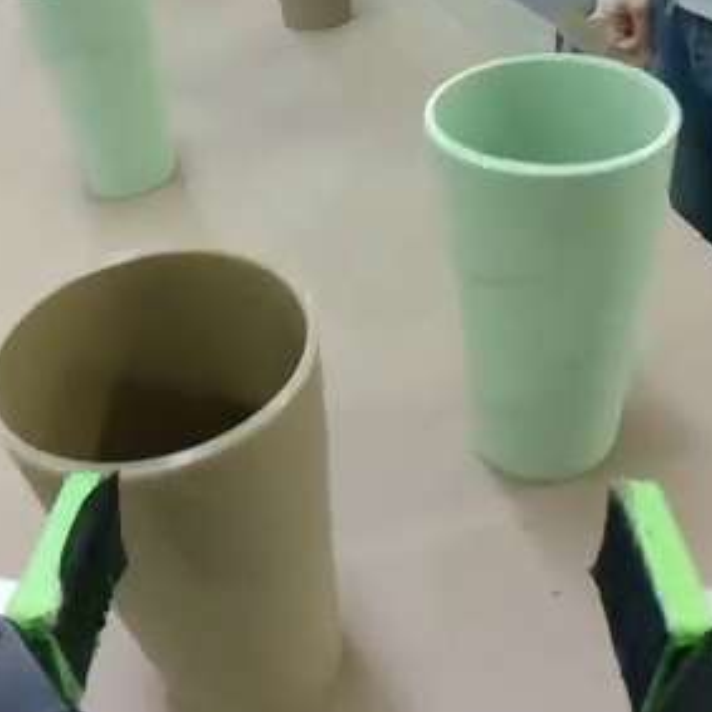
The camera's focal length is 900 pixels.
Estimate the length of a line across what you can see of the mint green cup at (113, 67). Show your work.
Actual size ≈ 6.8 cm
Endpoints: (54, 83), (157, 57)
Size in pixels = sqrt((157 - 54)^2 + (83 - 57)^2) = 106 px
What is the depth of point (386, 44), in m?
0.764
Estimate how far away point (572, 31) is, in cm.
247.5
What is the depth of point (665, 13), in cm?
85.8
